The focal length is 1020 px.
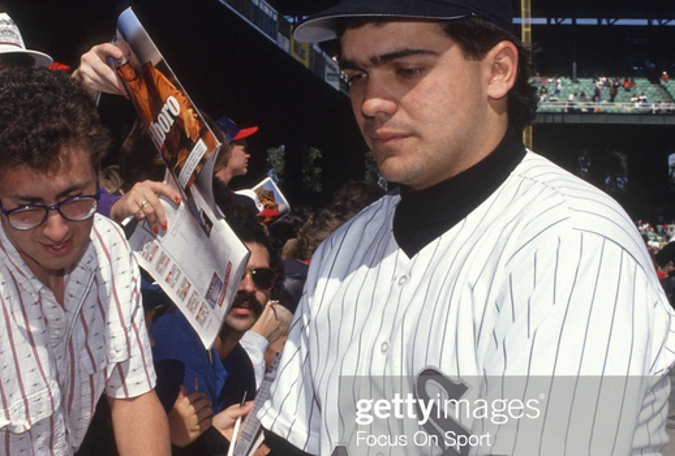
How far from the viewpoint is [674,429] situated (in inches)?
408

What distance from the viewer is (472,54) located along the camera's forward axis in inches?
68.0

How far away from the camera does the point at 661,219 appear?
165 feet

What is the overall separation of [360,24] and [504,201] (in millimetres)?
390

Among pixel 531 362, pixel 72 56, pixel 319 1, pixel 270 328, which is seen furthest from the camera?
pixel 319 1

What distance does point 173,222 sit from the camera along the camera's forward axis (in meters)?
2.56

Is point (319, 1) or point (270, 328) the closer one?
point (270, 328)

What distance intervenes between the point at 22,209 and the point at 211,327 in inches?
20.6

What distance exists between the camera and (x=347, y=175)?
126ft

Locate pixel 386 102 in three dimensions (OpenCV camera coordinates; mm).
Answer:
(79, -209, 1742)

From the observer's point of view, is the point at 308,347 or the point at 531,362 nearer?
the point at 531,362

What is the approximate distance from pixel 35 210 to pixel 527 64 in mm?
1121

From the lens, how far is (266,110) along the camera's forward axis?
93.3 feet

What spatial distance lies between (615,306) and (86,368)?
1414mm

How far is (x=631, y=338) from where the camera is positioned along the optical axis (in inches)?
58.8

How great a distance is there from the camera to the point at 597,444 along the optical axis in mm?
1470

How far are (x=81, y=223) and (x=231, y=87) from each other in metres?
22.2

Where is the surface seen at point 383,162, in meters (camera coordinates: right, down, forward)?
(0.08, -0.11, 1.76)

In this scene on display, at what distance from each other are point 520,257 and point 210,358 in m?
1.94

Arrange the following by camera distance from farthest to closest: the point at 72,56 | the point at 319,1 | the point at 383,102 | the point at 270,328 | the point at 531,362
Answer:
1. the point at 319,1
2. the point at 72,56
3. the point at 270,328
4. the point at 383,102
5. the point at 531,362

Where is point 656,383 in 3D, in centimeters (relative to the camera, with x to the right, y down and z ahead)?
(47, 23, 159)

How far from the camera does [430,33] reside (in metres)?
1.70
